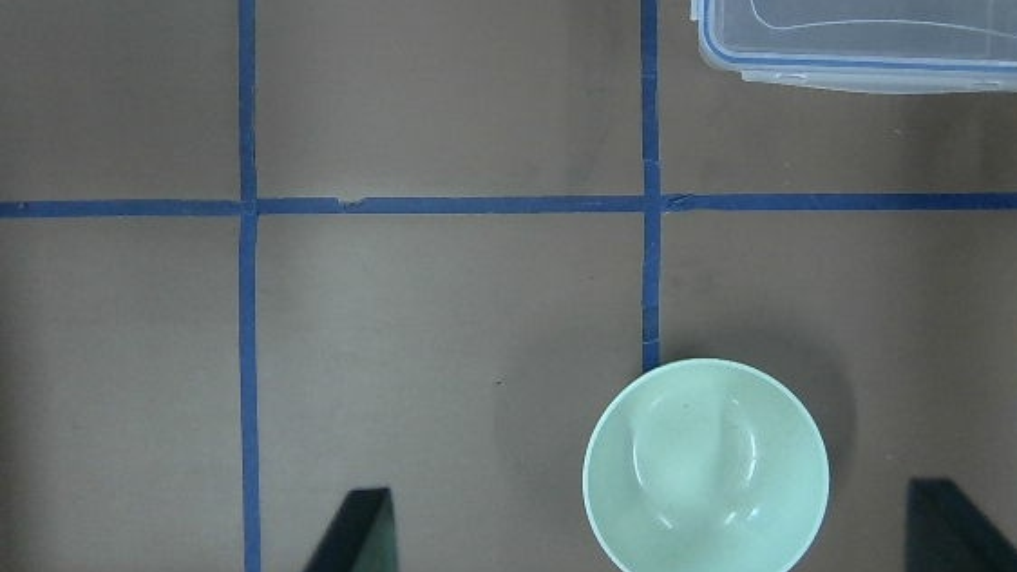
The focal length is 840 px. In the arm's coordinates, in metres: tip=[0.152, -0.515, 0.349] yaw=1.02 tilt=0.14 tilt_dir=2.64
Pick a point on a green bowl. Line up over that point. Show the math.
Green bowl: at (706, 462)
Spot straight below the gripper: (610, 312)
Error right in the image ≈ 0.055 m
Error up in the image ≈ -0.090 m
Image right, in the arm's axes = (cos(yaw), sin(yaw)) = (cos(1.02), sin(1.02)) = (0.523, 0.852)
Image up, in the arm's axes = (-sin(yaw), cos(yaw)) = (-0.852, 0.523)
Move = error right × image right + error up × image up = 0.055 × (0.523, 0.852) + (-0.090) × (-0.852, 0.523) = (0.105, 0.000) m
Target = tip + move = (0.152, -0.515) + (0.105, 0.000) = (0.257, -0.515) m
Distance to move = √(0.105² + 0.000²) = 0.105 m
Lined up already (within 0.02 m)? 0.105 ≥ 0.02, so no
